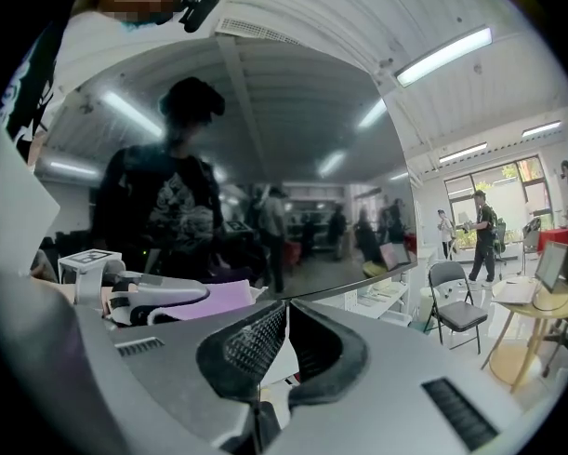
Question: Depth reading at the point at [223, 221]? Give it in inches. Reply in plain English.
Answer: 7.3 in, roughly.

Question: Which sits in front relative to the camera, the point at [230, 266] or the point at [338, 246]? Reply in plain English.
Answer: Pretty sure it's the point at [230, 266].

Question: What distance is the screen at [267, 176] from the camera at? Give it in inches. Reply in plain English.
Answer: Close to 8.3 in.

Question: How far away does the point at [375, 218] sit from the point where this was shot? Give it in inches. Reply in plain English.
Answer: 10.2 in, roughly.

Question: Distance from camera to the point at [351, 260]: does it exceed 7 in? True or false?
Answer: true

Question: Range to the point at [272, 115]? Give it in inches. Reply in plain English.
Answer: The camera is 8.7 in from the point at [272, 115].

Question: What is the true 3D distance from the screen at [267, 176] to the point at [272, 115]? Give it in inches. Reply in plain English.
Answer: I'd say 4.9 in.

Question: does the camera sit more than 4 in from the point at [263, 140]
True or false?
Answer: true

